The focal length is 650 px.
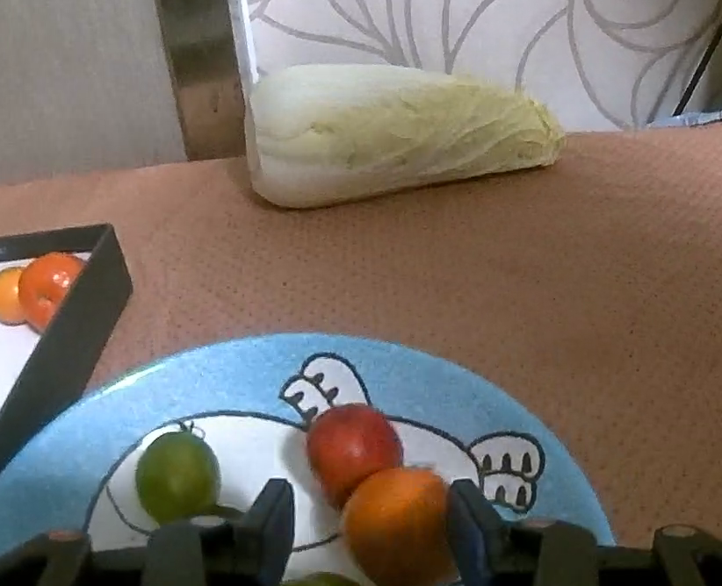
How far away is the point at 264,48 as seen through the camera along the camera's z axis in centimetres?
52.3

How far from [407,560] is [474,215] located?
263mm

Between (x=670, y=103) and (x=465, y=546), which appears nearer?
(x=465, y=546)

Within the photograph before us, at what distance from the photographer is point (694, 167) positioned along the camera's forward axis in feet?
1.356

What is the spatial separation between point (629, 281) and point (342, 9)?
0.337 m

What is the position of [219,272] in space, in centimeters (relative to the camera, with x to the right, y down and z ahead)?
(-7.6, -1.2, 34.5)

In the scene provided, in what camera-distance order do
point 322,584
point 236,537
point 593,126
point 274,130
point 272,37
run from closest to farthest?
1. point 236,537
2. point 322,584
3. point 274,130
4. point 272,37
5. point 593,126

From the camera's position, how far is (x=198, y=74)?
0.470 m

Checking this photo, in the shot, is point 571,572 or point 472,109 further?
point 472,109

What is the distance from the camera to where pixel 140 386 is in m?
0.233

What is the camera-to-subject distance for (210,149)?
19.98 inches

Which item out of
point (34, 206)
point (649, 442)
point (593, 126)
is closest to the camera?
point (649, 442)

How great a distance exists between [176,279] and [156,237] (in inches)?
2.11

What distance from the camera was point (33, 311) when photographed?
290 millimetres

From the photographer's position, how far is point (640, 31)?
0.517 meters

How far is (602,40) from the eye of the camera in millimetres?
524

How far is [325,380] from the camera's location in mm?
240

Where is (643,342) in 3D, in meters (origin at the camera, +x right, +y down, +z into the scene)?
(0.126, 0.021, 0.273)

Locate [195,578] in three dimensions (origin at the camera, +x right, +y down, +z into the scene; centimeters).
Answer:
(-2.2, 3.7, 7.7)

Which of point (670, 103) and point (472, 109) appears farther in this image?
point (670, 103)

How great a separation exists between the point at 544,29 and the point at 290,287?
355 millimetres

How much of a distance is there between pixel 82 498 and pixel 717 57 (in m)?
0.600

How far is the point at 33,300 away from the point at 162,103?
0.829 ft
